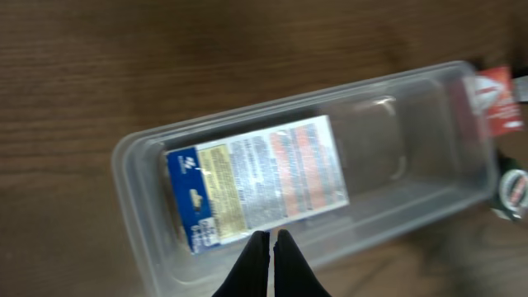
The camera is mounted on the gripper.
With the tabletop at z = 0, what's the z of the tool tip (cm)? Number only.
19.9
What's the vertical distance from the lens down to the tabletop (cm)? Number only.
29.2
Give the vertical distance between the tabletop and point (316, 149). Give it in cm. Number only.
3.2
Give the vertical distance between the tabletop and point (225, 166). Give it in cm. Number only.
3.1
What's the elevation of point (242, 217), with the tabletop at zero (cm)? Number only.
2.6
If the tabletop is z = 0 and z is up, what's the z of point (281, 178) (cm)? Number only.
3.0
